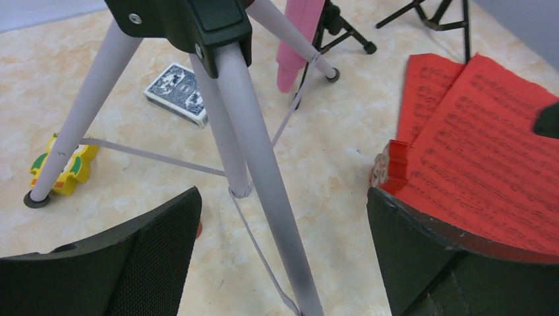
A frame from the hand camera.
**Looking at this image, is the yellow owl toy located at (76, 171) placed to the right or the left of the blue card deck located at (171, 92)?**
Left.

**In the image, should the yellow owl toy located at (76, 171) move up or down to reach the blue card deck located at (171, 92)?**
Up.

